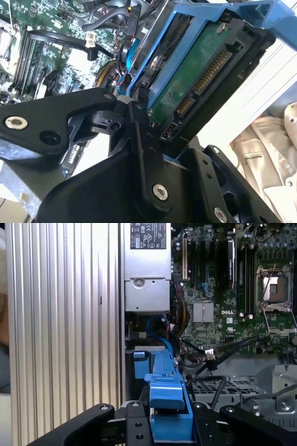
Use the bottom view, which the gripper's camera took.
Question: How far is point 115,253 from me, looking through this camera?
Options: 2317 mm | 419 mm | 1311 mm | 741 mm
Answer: 419 mm

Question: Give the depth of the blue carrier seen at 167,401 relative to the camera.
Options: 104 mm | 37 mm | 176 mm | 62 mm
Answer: 104 mm

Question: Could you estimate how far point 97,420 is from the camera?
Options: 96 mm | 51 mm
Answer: 96 mm

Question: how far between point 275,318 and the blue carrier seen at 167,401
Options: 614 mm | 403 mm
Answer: 403 mm

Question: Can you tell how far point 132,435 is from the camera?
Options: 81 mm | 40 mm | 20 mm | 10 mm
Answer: 81 mm

